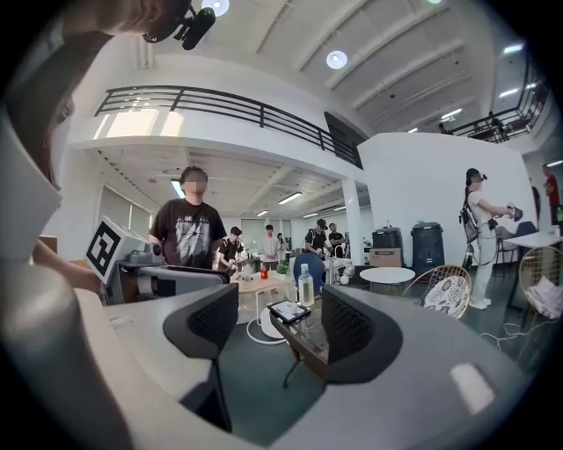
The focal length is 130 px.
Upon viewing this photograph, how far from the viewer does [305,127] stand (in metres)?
2.73

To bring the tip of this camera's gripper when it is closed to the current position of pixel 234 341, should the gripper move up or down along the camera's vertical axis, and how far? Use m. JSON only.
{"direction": "down", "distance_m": 1.180}

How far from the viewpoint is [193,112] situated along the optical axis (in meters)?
1.55

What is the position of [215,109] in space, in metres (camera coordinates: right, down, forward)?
(-1.107, -1.916, 1.746)

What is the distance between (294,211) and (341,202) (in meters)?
2.19

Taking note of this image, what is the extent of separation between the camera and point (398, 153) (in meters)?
2.42

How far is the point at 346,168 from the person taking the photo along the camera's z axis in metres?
2.90

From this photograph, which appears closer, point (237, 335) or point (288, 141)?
point (237, 335)

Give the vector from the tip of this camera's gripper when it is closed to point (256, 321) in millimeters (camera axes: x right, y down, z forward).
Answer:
(-301, 1222, 1339)

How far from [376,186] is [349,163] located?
95.3 cm

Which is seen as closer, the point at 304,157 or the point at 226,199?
the point at 304,157

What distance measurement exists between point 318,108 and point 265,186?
292.4 cm

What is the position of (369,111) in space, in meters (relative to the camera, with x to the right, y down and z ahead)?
(3.634, -4.488, 3.877)

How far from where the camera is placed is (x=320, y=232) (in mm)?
2736

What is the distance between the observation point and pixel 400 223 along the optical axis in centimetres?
243.6

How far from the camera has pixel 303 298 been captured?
702 millimetres

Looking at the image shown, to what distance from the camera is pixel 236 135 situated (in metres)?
1.69

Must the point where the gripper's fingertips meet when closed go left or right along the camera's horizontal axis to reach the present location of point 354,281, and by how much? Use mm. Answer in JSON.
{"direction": "right", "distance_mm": 898}

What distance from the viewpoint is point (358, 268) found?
1.35m

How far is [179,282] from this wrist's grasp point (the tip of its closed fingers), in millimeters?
98

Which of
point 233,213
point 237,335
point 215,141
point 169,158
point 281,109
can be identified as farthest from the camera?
point 233,213

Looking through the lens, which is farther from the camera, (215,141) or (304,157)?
(304,157)

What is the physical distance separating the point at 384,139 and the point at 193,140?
427.8 centimetres

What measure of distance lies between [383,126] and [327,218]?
17.346ft

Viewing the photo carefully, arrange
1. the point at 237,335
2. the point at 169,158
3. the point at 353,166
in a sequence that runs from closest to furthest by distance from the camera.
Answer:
1. the point at 237,335
2. the point at 169,158
3. the point at 353,166

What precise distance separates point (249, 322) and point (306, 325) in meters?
1.26

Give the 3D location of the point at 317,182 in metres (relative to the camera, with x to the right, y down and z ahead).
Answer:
(1.078, -1.149, 3.779)
